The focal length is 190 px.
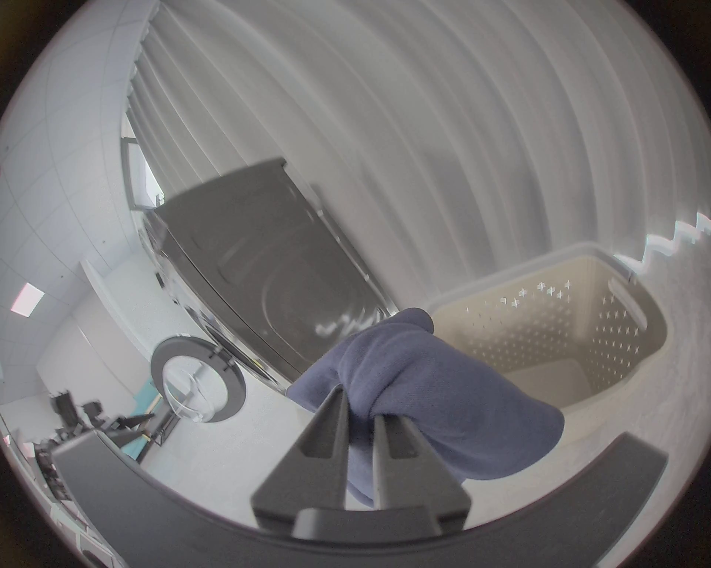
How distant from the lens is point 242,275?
34.6 cm

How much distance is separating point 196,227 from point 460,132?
649 millimetres

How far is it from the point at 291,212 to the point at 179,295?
37.1 cm

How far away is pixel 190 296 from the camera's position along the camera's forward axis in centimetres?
31.0

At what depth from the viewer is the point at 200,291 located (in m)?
0.28

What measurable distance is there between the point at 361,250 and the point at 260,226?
0.41 metres

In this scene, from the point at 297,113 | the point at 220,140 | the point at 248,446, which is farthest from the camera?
the point at 248,446

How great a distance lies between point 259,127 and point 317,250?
57.4 centimetres

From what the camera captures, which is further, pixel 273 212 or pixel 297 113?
pixel 297 113

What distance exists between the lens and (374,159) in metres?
0.52

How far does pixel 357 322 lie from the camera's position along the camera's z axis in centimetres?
54.7

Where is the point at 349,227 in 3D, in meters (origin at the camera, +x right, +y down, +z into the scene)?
(-0.023, -0.207, 0.700)

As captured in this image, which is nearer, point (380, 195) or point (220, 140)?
point (380, 195)

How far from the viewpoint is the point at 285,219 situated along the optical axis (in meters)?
0.45

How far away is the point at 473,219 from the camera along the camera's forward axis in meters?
0.53

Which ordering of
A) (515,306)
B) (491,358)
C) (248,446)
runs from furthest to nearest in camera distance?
(248,446), (491,358), (515,306)

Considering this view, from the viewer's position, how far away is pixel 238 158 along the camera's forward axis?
70.7cm

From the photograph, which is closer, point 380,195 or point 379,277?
point 380,195

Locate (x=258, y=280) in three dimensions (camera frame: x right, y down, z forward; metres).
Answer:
(-0.200, -0.005, 0.370)

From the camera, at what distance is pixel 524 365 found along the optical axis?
0.40m

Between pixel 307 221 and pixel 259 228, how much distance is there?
0.14 m

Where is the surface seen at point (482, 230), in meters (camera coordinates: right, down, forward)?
(0.397, -0.166, 0.525)

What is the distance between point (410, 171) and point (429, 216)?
0.16 m
